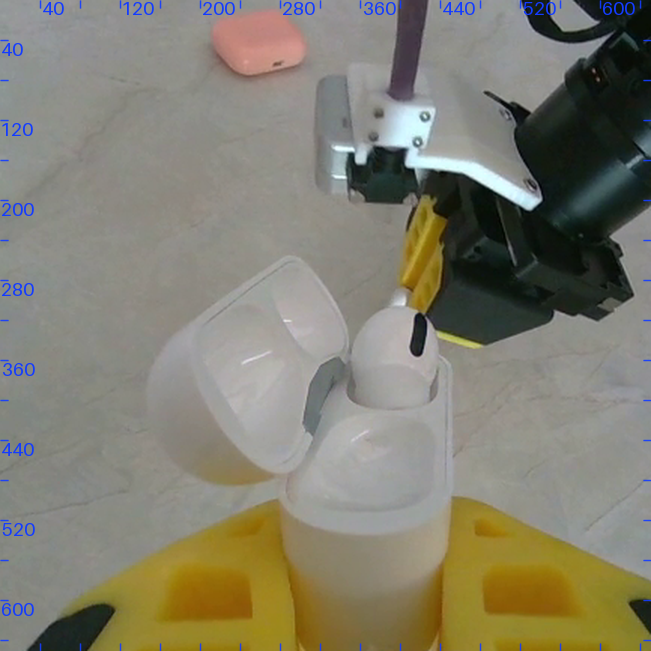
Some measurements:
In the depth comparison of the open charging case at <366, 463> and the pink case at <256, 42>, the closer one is the open charging case.
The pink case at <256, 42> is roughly 5.9cm across.
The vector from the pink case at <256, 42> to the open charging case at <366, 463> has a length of 36.9cm.
